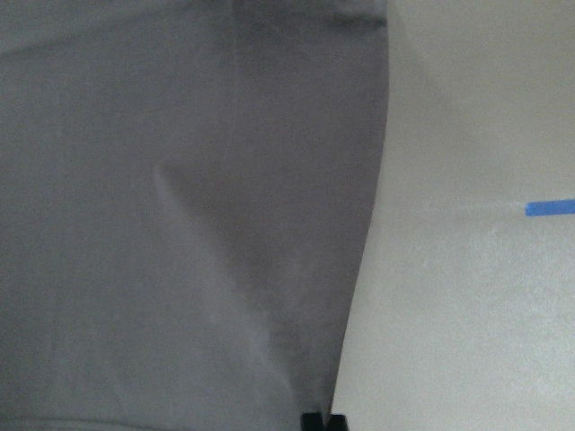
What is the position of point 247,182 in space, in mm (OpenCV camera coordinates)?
(-30, -23, 301)

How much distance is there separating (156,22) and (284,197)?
0.555 feet

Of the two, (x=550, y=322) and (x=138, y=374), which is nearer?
(x=550, y=322)

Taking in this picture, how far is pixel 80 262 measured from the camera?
340 millimetres

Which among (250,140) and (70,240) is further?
(70,240)

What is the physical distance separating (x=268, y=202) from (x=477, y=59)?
0.553 feet

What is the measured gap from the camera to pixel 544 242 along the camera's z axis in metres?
0.277

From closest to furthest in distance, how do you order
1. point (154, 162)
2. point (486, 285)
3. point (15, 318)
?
1. point (486, 285)
2. point (154, 162)
3. point (15, 318)

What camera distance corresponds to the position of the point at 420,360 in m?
0.311

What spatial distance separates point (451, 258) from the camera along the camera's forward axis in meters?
0.295

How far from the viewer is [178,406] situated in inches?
12.52

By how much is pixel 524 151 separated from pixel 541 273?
83 millimetres

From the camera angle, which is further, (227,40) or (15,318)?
(15,318)

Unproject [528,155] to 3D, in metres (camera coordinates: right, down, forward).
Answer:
(0.157, -0.038, 0.272)

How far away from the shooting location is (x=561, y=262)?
276 millimetres

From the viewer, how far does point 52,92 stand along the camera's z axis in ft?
1.123

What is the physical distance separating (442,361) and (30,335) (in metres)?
0.333

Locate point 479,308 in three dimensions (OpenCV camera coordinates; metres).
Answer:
(0.135, 0.067, 0.295)

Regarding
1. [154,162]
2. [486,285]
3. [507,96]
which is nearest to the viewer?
[507,96]

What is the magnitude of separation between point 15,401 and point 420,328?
340mm

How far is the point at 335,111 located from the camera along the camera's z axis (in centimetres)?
29.6

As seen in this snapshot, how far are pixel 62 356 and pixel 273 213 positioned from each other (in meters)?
0.216

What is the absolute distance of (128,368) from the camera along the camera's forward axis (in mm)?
332
